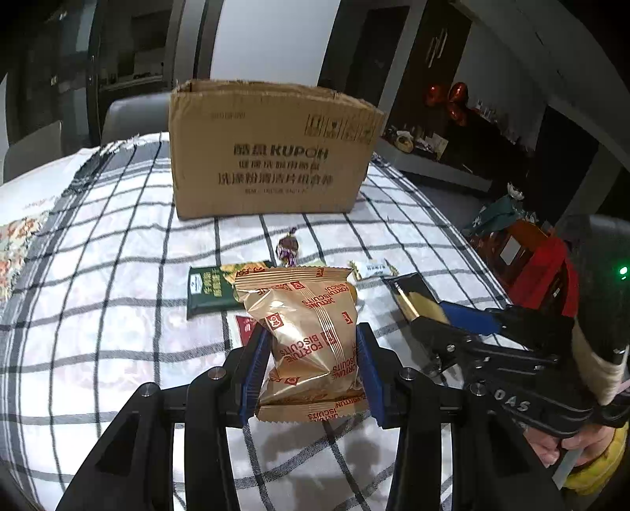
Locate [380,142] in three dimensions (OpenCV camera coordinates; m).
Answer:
(0.717, -1.310, 2.217)

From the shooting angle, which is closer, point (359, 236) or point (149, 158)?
point (359, 236)

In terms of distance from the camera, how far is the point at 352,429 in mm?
148

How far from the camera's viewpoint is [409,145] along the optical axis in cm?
193.2

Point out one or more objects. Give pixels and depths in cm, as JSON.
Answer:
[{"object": "green cracker packet", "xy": [211, 291], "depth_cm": 19.2}, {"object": "brown cardboard box", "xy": [271, 153], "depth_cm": 23.0}, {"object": "purple wrapped candy", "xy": [289, 247], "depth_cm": 24.3}]

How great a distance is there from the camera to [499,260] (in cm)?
49.9

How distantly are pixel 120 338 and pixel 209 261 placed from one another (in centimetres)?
11.7

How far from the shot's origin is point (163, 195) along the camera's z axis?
28.4 centimetres

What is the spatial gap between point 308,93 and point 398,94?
2.298 meters

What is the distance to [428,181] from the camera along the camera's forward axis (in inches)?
96.12

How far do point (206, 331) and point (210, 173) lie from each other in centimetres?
15.9

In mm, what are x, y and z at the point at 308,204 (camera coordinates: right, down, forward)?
(-5, -80, 302)

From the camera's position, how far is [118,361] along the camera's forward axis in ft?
0.447

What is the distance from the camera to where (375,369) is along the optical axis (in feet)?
0.268

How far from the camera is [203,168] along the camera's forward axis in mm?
215

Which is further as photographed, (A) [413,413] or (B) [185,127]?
(B) [185,127]

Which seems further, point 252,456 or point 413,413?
point 252,456

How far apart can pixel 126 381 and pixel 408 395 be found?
0.190 metres
